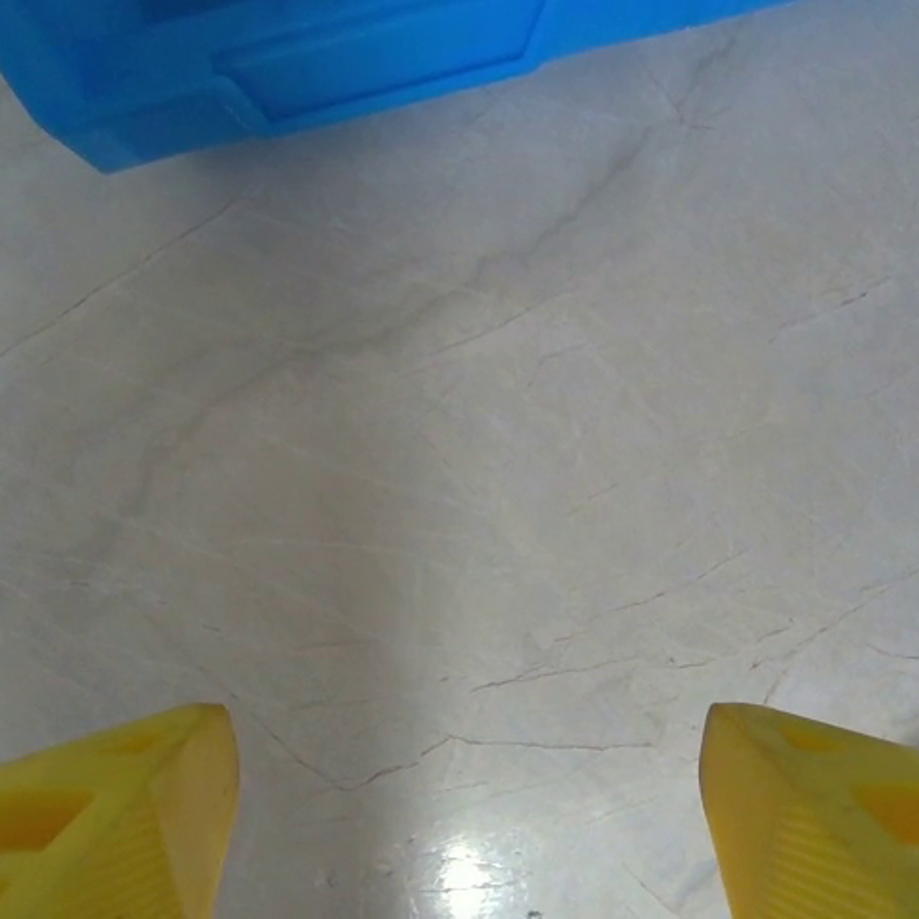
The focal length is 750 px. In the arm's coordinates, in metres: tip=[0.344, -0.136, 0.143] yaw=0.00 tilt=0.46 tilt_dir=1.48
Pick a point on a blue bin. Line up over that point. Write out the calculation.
Blue bin: at (138, 81)
Spot straight below the gripper: (444, 586)
Offset right in the picture ≈ -0.064 m
Offset up in the picture ≈ 0.115 m
Picture right, in the arm's axes = (cos(yaw), sin(yaw)) = (cos(0.00), sin(0.00)) = (1.000, 0.000)
Picture up, in the arm's axes = (-sin(yaw), cos(yaw)) = (0.000, 1.000)
Move = offset right · picture right + offset up · picture up = -0.064 · (1.000, 0.000) + 0.115 · (0.000, 1.000) = (-0.064, 0.115) m
New position = tip + move = (0.344, -0.136) + (-0.064, 0.115) = (0.280, -0.021) m
Distance to move = √((-0.064)² + 0.115²) = 0.132 m
Lined up before the move (within 0.02 m)? 0.132 ≥ 0.02, so no
